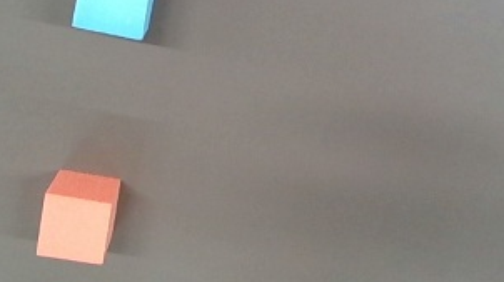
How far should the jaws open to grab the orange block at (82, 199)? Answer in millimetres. 63
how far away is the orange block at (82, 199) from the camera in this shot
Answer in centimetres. 58.7
